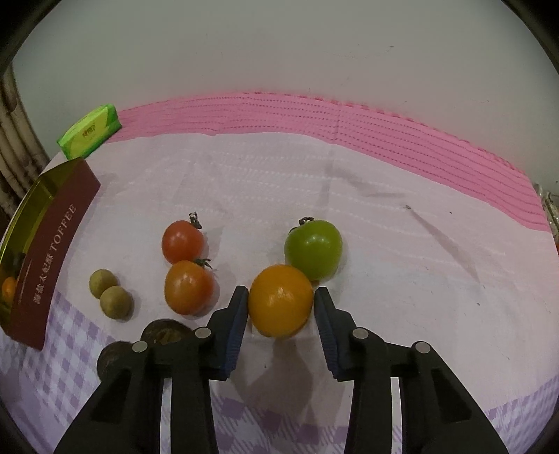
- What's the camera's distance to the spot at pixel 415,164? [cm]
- 21.2 cm.
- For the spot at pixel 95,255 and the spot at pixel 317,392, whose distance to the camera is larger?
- The spot at pixel 95,255.
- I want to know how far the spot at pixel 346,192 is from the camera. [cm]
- 17.8 cm.
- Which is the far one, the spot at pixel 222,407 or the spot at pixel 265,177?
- The spot at pixel 265,177.
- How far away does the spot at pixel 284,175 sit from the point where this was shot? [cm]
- 19.2 cm.
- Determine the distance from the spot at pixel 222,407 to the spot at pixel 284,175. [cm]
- 18.9 cm.
